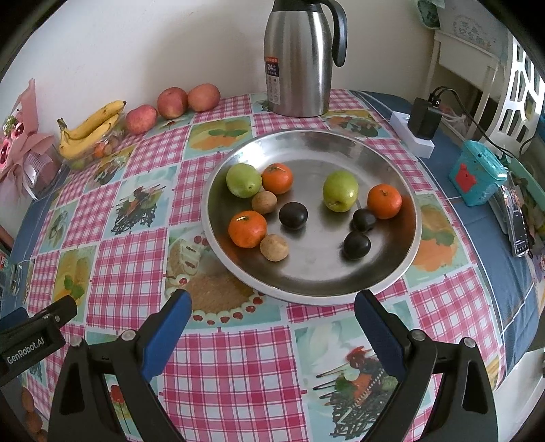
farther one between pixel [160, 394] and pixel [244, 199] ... pixel [244, 199]
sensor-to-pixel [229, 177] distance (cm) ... 21.4
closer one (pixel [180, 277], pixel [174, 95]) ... pixel [180, 277]
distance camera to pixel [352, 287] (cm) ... 16.4
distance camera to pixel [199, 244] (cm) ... 21.4
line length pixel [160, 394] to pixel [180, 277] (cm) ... 12.4
